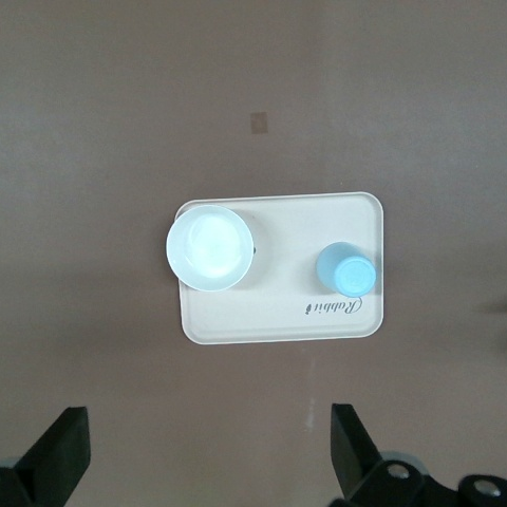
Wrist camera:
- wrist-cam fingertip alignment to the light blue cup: Right by 15 centimetres, up by 1 centimetre.
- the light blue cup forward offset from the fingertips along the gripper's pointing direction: 37 centimetres.
